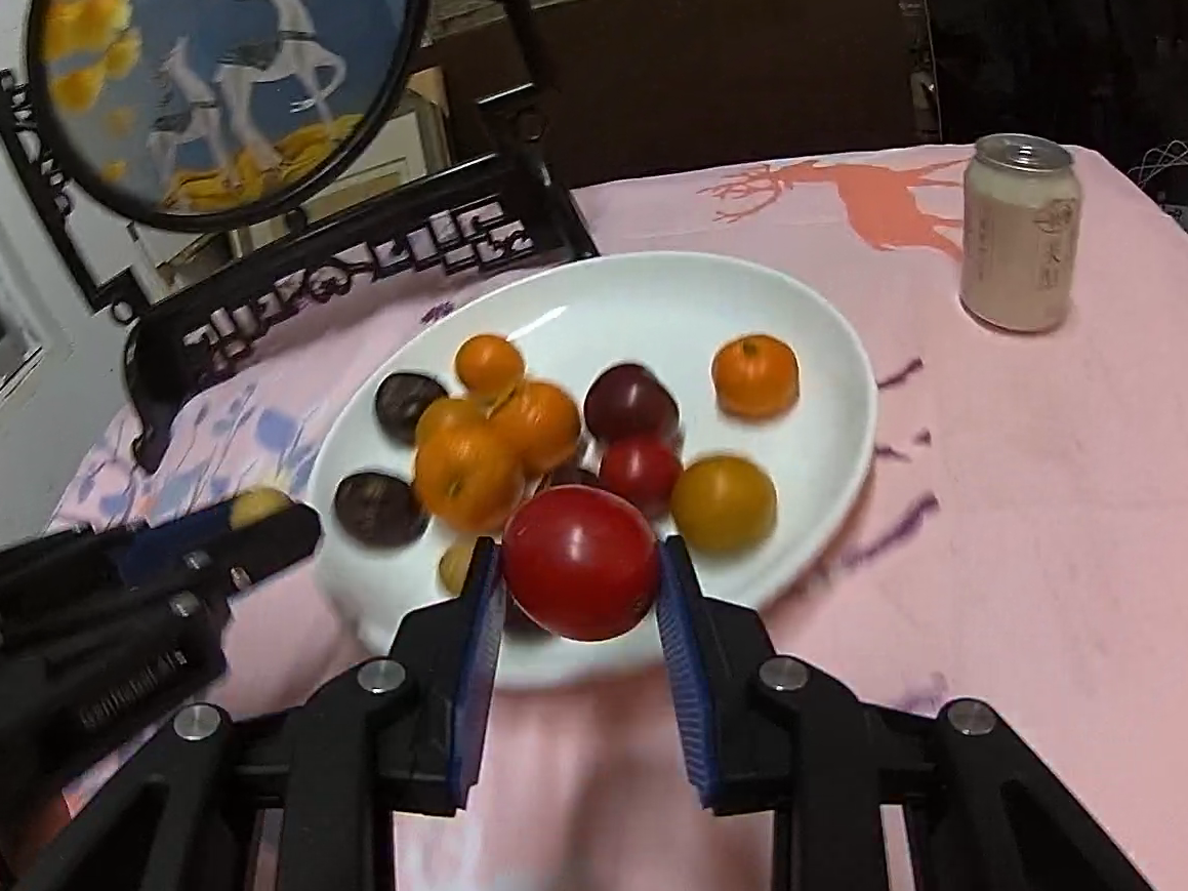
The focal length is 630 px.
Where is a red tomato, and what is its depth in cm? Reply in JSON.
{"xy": [581, 561], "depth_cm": 10.9}
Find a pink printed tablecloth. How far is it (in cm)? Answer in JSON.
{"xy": [1107, 528], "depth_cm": 17.5}
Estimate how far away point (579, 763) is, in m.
0.182
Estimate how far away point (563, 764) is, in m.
0.183
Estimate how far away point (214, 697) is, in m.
0.230
